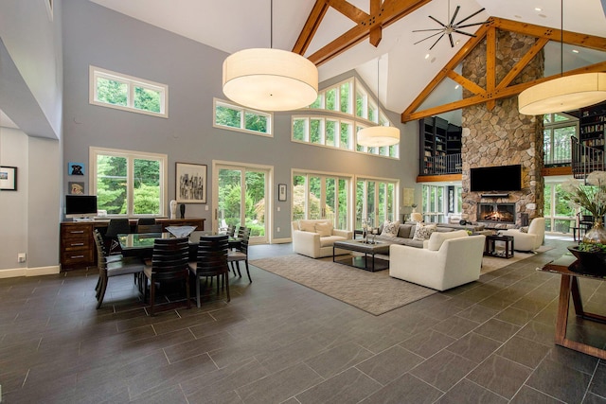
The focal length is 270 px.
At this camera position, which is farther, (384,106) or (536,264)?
(384,106)

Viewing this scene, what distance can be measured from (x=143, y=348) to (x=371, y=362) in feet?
6.39

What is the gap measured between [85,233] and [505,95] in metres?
12.4

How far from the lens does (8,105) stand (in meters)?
2.99

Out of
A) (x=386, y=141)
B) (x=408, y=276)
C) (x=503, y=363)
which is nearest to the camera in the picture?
(x=503, y=363)

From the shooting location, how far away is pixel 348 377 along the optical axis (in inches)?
78.4

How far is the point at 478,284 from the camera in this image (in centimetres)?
429

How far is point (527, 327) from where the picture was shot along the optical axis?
2.80 metres

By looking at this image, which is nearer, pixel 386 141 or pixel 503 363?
pixel 503 363

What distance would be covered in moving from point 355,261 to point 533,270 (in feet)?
11.1

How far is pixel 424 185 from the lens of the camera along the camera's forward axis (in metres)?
13.8

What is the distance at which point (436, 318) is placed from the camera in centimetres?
300

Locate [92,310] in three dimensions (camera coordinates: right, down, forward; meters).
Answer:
(-2.46, 1.27, 3.14)

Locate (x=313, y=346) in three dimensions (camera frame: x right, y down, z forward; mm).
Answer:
(98, 1298, 2414)

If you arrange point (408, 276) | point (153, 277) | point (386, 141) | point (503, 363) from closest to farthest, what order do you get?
1. point (503, 363)
2. point (153, 277)
3. point (408, 276)
4. point (386, 141)

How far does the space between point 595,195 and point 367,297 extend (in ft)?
8.30

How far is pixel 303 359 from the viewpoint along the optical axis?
2.22 meters

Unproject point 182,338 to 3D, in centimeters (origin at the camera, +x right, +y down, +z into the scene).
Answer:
(-114, 128, 254)

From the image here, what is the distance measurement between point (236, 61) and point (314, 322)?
118 inches

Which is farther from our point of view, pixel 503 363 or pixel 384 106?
pixel 384 106

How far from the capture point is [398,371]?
2.06 meters

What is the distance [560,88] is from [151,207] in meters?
8.20

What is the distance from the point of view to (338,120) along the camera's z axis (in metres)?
9.86
